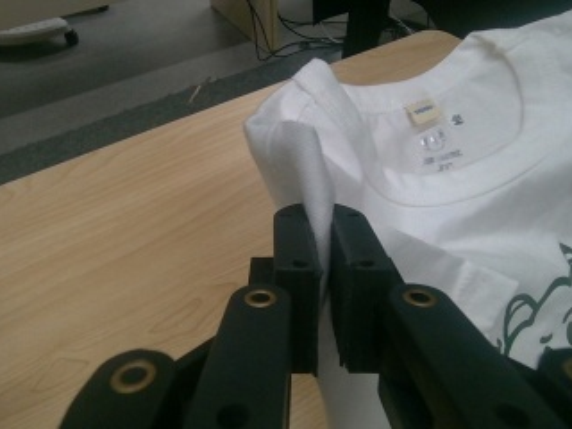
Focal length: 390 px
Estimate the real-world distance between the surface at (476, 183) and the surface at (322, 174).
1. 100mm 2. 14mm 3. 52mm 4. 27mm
1. 100mm

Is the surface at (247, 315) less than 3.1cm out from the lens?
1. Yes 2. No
2. No

